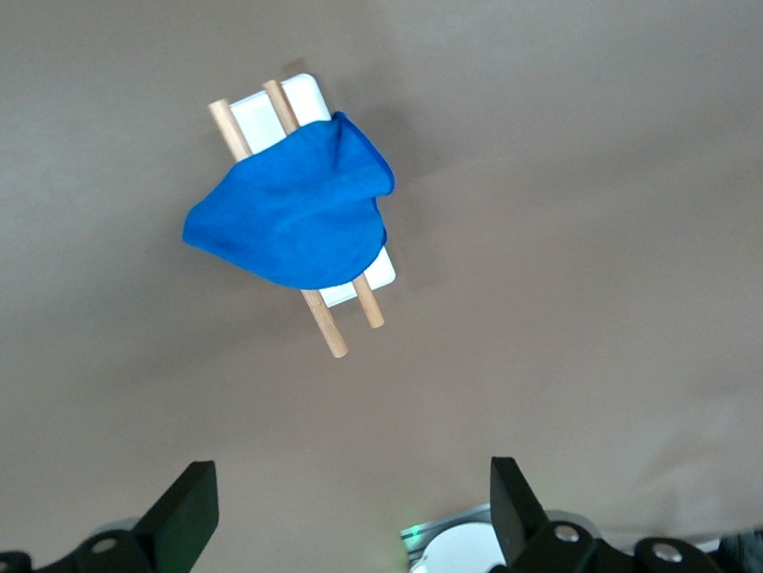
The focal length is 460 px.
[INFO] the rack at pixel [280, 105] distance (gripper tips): 0.301 metres
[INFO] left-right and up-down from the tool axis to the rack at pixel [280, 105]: left 0.073 metres / up 0.192 metres
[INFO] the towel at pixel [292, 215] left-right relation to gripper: left
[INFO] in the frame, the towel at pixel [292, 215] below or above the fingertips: above
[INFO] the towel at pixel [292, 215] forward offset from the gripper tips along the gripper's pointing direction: 0.202 metres
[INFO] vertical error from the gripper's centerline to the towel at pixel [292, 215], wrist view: up 0.104 metres
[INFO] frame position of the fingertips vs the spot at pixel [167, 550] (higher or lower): higher
